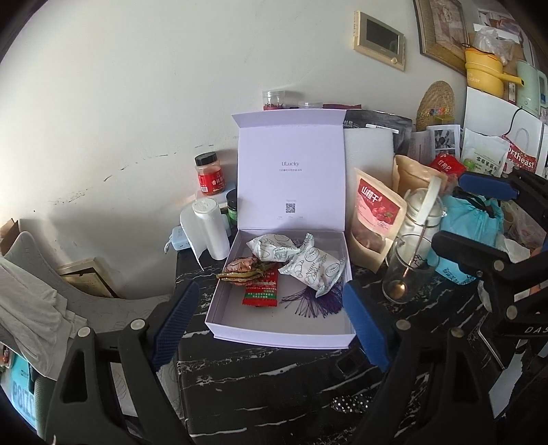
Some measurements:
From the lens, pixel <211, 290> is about 0.402 m away.
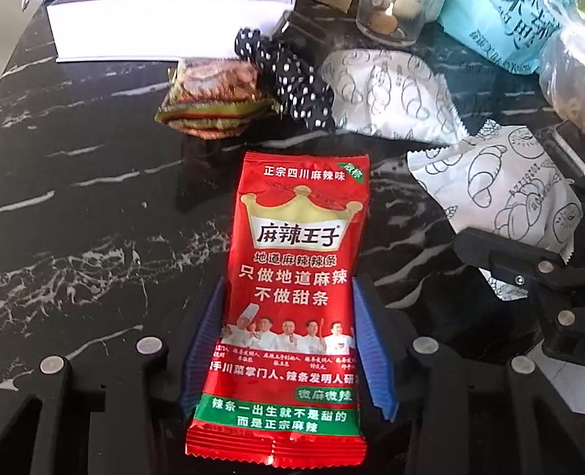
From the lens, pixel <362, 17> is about 0.304 m away.
